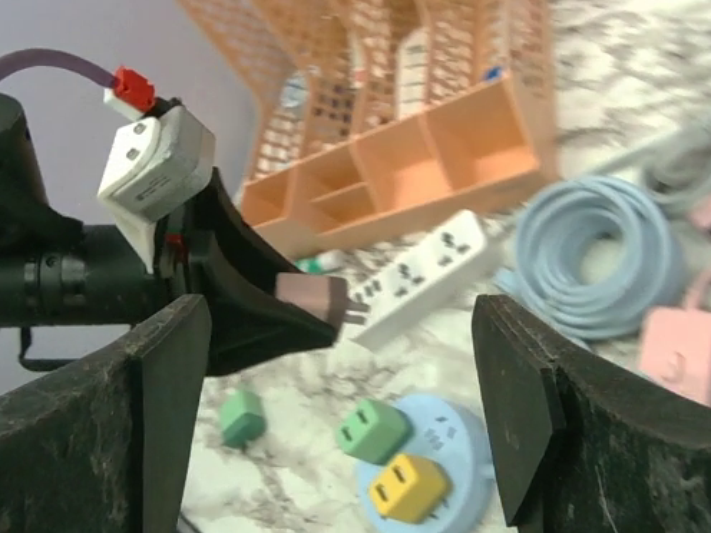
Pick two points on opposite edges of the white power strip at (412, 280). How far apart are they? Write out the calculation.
Real size ≈ 5.6 cm
Endpoints: (397, 256), (432, 309)
Apparent size = √((432 - 397)² + (309 - 256)²) = 64 px
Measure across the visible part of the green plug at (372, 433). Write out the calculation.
Real size ≈ 4.4 cm
Endpoints: (353, 456), (393, 409)
Apparent size = √((393 - 353)² + (456 - 409)²) = 62 px
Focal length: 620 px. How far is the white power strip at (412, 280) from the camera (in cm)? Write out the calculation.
Distance from the camera = focal length · real size / apparent size = 620 · 5.6 / 64 = 54.2 cm
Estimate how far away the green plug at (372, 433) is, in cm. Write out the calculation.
Distance from the camera = focal length · real size / apparent size = 620 · 4.4 / 62 = 44.0 cm
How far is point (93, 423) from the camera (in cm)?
8.4
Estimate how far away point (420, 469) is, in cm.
41.8
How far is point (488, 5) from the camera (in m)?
0.674
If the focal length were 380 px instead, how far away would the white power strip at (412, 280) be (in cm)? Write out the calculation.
Distance from the camera = focal length · real size / apparent size = 380 · 5.6 / 64 = 33.2 cm
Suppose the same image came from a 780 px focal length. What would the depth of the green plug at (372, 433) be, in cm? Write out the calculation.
Distance from the camera = focal length · real size / apparent size = 780 · 4.4 / 62 = 55.4 cm
